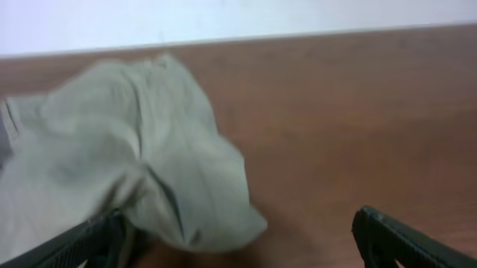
Q: How long is a straight line from the fingertips to the cloth near (x=120, y=146)?
A: 16.5 centimetres
